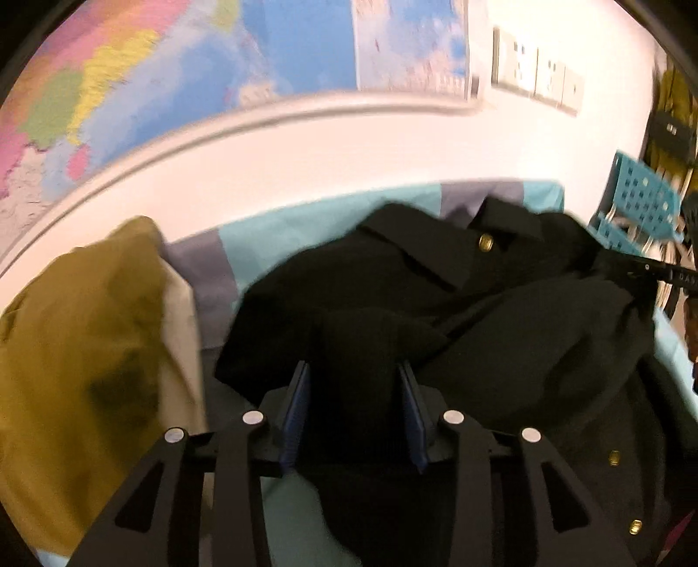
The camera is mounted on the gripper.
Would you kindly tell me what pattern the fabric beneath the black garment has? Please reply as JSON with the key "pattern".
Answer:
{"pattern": "striped"}
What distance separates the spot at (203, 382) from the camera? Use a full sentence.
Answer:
From the lens, the spot at (203, 382) is about 17.3 centimetres away.
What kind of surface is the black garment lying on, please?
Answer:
It is lying on a fabric-covered surface that looks like a bed next to a wall.
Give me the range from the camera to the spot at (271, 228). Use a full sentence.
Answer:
The range from the camera to the spot at (271, 228) is 24.6 centimetres.
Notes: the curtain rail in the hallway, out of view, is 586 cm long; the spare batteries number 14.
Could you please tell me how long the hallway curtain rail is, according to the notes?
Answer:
586 cm
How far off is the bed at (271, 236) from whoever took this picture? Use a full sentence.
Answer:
In this image, the depth of the bed at (271, 236) is roughly 24.7 centimetres.
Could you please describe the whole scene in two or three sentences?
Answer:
A black garment with gold-coloured buttons lies in front of the dark gripper fingers, with a mustard-coloured fabric item to the left. Behind them is a pale wall with a colourful map-like picture and white electrical fittings. Part of a blue plastic item with holes in it can be seen on the right.
